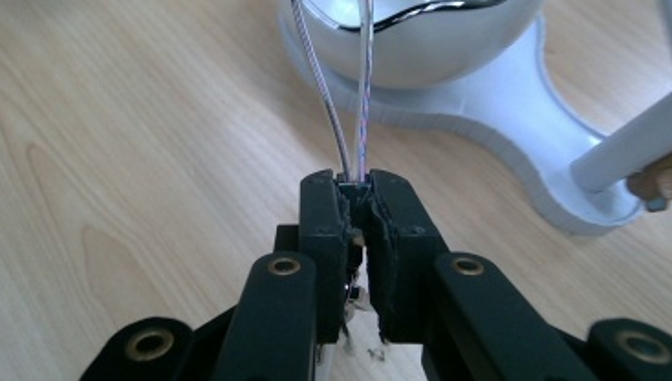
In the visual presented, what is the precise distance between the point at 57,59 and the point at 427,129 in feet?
0.714

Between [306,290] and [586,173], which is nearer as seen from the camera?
[306,290]

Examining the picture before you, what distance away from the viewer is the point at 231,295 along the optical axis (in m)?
0.181

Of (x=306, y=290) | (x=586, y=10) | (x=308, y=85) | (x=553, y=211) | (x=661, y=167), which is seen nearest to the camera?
(x=306, y=290)

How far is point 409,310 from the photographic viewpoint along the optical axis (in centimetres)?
7.8

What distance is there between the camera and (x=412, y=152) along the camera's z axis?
0.725ft

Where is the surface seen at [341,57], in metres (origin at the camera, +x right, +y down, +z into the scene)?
(0.002, -0.058, 0.173)

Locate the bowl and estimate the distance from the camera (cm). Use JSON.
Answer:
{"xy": [427, 39], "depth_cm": 15.3}

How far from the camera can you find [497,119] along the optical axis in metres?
0.220

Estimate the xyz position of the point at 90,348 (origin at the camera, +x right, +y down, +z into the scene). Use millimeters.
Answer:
(-105, 68, 166)

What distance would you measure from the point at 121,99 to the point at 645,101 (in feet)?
1.031

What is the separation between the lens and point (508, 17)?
156 millimetres

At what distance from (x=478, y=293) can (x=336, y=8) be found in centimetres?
21.0

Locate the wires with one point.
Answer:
[328,101]

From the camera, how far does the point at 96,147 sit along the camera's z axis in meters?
0.202

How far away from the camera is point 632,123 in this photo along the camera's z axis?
17.7 centimetres

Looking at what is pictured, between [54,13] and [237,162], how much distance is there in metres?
0.157

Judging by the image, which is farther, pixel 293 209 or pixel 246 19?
pixel 246 19

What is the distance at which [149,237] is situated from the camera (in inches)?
7.36
